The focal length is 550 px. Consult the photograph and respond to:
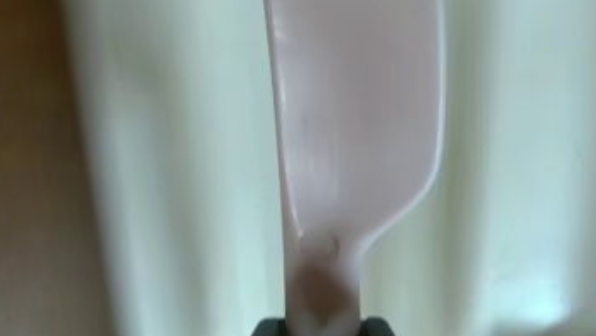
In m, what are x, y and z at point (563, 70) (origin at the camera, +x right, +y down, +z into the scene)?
(0.086, -0.032, 0.173)

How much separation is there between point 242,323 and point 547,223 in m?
0.12

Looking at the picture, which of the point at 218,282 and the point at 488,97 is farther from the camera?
the point at 218,282

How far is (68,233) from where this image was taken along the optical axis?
196 mm

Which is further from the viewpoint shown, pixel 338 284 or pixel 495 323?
pixel 495 323

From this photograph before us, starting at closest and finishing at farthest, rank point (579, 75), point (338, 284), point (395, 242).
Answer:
point (338, 284), point (579, 75), point (395, 242)

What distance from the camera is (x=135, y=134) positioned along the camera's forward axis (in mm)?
184

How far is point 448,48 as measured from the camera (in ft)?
0.56

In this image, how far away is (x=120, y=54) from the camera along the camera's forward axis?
0.18 meters

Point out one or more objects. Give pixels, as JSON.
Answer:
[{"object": "pale flat plastic utensil", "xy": [353, 51]}]

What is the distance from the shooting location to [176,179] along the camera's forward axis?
189 millimetres

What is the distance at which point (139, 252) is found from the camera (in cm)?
19.8

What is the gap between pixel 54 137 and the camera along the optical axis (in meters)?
0.18

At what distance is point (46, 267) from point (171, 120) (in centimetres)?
7.2

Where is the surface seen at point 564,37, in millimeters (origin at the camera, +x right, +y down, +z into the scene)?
(86, -42, 169)

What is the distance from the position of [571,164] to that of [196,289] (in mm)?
139

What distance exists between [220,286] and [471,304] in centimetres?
9.3

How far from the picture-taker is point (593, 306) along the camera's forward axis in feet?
0.64
